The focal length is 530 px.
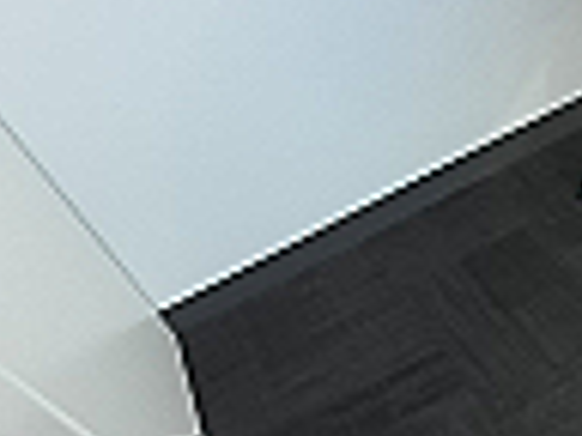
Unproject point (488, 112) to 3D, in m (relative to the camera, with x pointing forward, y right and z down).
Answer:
(1.368, 0.508, -0.274)

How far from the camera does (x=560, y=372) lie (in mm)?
1030

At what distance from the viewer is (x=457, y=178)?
1415 mm

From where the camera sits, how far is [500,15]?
1221mm

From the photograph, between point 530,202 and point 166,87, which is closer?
point 166,87

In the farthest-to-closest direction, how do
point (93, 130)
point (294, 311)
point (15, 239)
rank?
point (294, 311)
point (93, 130)
point (15, 239)

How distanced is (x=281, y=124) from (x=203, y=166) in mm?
198

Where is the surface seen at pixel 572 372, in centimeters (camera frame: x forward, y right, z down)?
(102.3, 54.0, 29.6)

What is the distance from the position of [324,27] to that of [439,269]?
2.031 feet

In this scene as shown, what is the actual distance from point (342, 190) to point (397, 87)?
28.4 centimetres

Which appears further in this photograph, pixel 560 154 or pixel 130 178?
pixel 560 154

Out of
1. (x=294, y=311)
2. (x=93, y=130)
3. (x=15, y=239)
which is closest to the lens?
(x=15, y=239)

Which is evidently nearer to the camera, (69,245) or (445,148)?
(69,245)

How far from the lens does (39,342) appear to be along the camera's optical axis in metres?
0.732

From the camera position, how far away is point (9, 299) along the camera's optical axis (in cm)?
71.0

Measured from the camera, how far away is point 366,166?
4.345ft

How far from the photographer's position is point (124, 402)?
888 millimetres

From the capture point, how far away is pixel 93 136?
3.408ft

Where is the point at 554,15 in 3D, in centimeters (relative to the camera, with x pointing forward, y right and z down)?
(127.6, 63.7, -49.1)

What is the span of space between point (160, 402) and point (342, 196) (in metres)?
0.649

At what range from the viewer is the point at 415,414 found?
1055mm

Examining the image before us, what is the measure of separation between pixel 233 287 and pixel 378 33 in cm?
70.7

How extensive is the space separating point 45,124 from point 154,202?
280 mm
